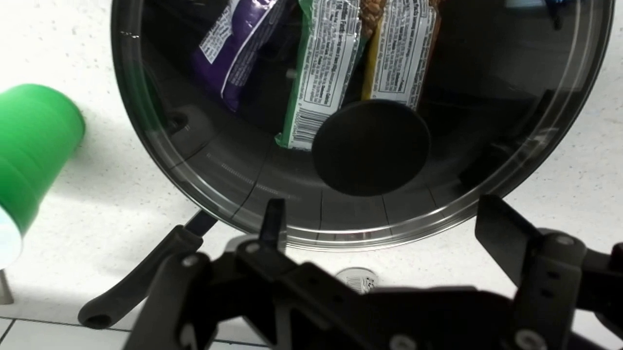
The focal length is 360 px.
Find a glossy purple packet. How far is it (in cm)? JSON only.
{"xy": [239, 34], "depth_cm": 21.3}
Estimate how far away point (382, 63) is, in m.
0.238
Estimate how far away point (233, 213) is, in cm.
28.2
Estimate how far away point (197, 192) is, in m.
0.264
